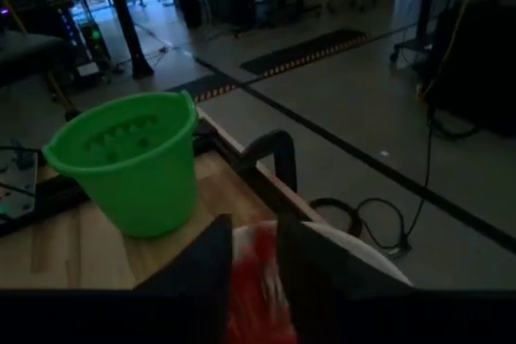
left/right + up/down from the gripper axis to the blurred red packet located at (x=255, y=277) 9 millimeters right / 84 millimeters down.
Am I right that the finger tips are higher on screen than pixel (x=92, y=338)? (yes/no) Yes.
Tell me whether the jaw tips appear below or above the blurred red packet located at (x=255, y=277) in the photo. Above.
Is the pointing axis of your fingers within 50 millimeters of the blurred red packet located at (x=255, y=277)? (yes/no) No.
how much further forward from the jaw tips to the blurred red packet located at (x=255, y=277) 77 millimeters.
